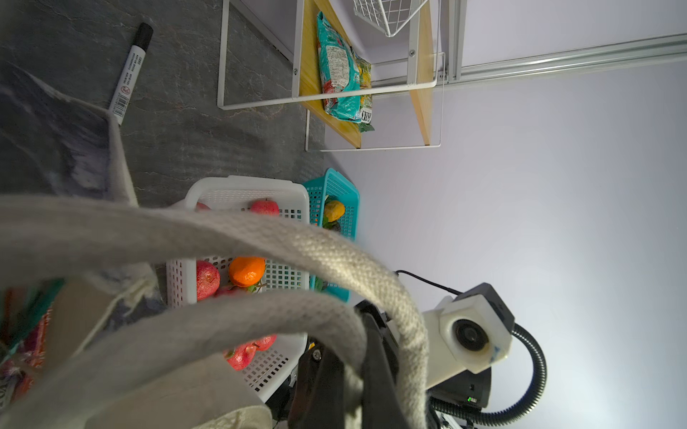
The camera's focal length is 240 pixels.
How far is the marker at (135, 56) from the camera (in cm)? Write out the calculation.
Physical span ~ 12.3 cm
Edge pixels: (115, 115), (147, 23)
Span in pixels = sqrt((147 - 115)**2 + (115 - 23)**2) = 97 px
Depth = focal length * physical span / span in pixels = 240 * 12.3 / 97 = 30.4 cm
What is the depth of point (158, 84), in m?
0.334
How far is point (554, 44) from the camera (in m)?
0.560
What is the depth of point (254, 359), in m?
0.468
